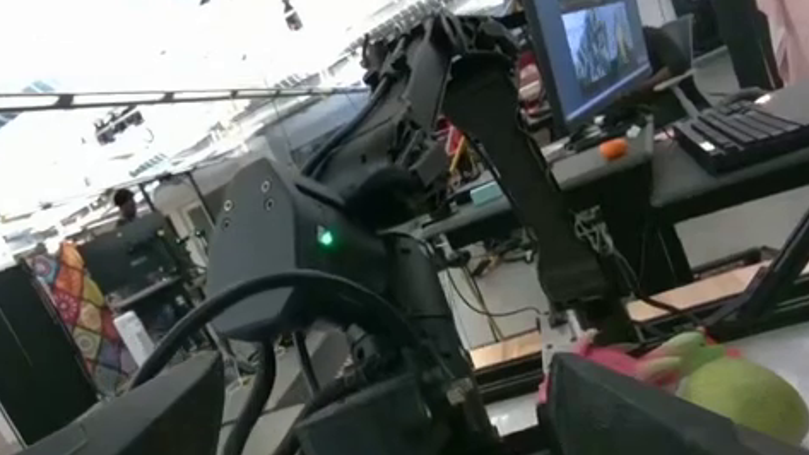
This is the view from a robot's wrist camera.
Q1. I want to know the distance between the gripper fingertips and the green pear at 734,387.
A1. 0.420 meters.

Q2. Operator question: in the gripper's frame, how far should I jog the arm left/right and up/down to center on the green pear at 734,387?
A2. 0.286 meters to the right, 0.161 meters down.

